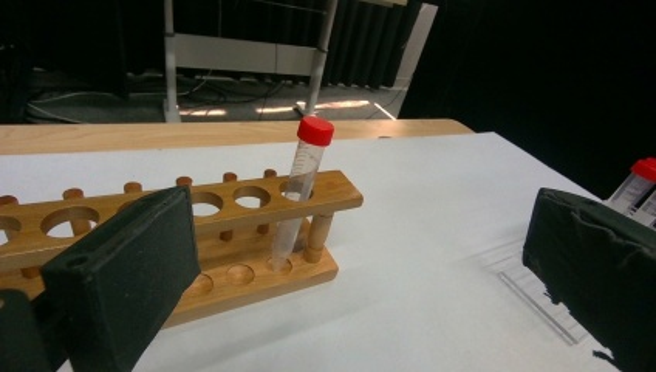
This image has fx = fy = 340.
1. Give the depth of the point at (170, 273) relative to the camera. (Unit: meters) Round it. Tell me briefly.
Estimated at 0.07 m.
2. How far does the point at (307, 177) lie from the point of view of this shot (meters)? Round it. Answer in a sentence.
That's 0.21 m.
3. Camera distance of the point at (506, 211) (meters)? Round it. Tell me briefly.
Maybe 0.43 m.
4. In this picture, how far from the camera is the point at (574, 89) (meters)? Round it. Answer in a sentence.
It's 1.09 m away.
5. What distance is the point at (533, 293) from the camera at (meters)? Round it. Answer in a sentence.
The camera is 0.32 m from the point at (533, 293).
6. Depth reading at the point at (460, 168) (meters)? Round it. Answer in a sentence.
That's 0.50 m.
